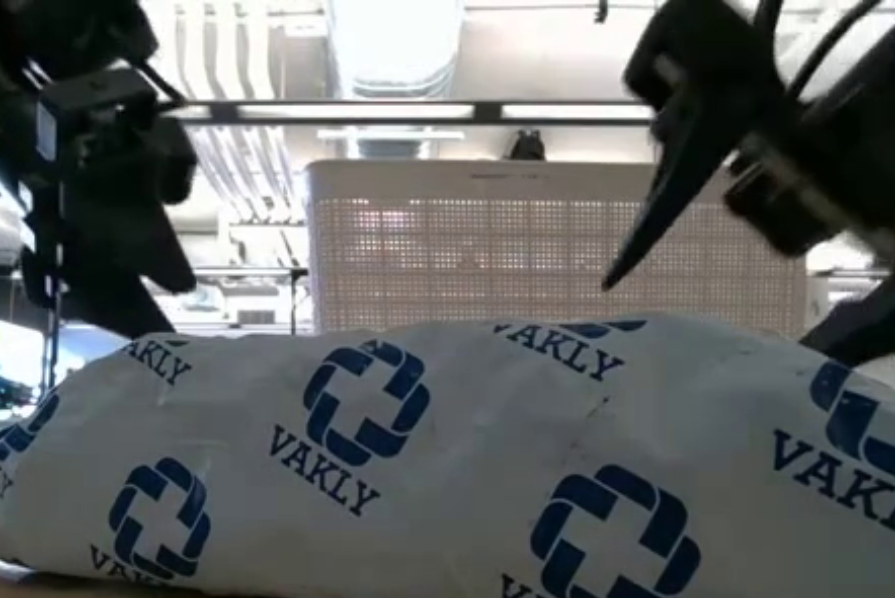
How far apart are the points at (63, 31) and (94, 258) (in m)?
0.127
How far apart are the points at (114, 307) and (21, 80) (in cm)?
13.6
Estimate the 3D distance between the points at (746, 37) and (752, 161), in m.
0.097
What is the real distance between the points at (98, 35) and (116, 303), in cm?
15.5
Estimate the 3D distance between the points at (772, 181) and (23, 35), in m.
0.403
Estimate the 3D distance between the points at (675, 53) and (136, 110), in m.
0.254
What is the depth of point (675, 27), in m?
0.232
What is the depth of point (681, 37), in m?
0.234
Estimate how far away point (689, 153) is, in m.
0.239
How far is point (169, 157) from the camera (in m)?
0.404
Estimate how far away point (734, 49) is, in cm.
22.9
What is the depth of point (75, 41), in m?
0.377
